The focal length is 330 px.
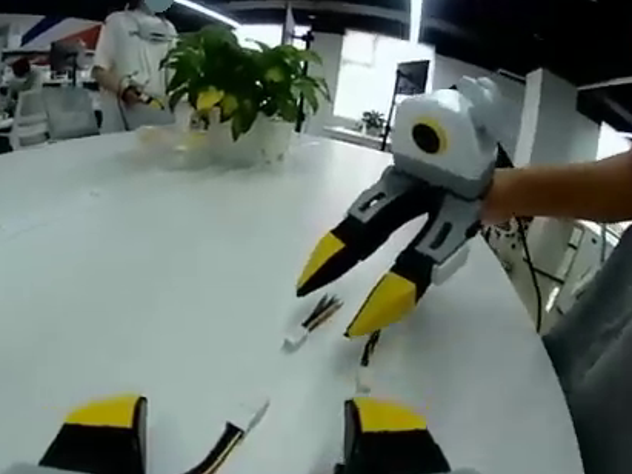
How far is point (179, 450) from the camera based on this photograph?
0.119 meters

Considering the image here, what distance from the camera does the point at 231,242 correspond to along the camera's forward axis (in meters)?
0.339

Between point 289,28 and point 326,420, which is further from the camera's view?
point 289,28

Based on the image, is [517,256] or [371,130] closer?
[517,256]

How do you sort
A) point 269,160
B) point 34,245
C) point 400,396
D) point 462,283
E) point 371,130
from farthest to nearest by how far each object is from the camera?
point 371,130
point 269,160
point 462,283
point 34,245
point 400,396

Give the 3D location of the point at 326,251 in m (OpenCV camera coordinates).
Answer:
(0.007, 0.009, 0.212)

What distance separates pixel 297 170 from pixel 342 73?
4975mm

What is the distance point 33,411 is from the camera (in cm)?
10.0

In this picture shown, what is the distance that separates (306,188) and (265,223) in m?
0.227

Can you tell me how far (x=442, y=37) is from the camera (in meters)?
4.370

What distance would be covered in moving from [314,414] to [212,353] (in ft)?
0.244

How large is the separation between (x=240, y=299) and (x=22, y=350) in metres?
0.169

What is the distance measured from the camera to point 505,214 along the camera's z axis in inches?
10.20

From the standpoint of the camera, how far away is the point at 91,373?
140mm

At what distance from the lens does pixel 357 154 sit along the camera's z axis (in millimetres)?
1336

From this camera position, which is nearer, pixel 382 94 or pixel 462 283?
pixel 462 283

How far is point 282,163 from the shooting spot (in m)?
0.808

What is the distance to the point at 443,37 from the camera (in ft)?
14.329

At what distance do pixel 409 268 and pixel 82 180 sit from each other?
53.1 cm

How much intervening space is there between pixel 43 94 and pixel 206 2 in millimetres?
4056

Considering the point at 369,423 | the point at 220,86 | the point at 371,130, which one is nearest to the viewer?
the point at 369,423

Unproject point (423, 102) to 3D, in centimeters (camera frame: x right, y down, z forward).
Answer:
(7.7, -9.1, 20.2)

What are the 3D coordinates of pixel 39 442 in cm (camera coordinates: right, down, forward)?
(-12.6, 10.0, 8.8)
